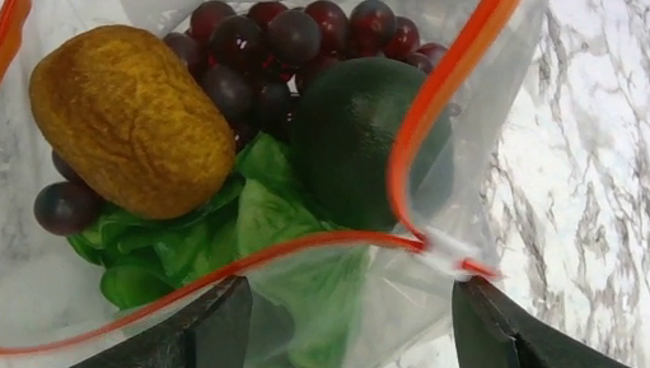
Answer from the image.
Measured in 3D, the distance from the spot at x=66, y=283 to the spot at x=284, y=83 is 15.8 centimetres.
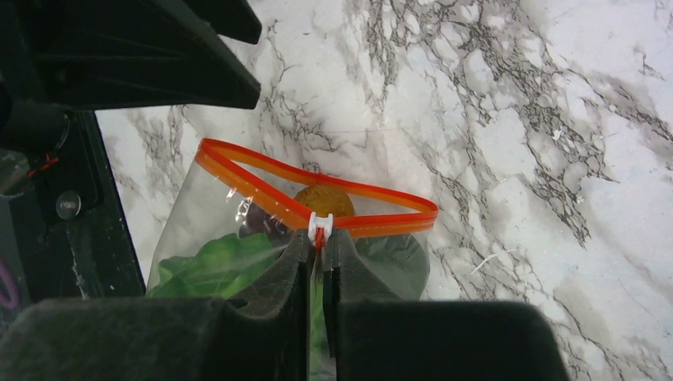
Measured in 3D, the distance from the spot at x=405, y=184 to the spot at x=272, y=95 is 15.3 centimetres.
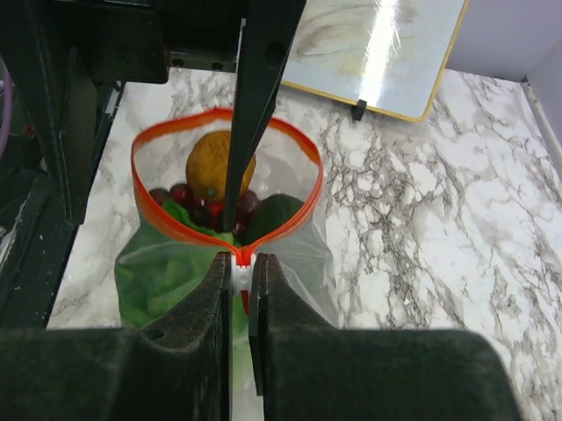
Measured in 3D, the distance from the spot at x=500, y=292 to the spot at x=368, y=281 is 18.2 centimetres.
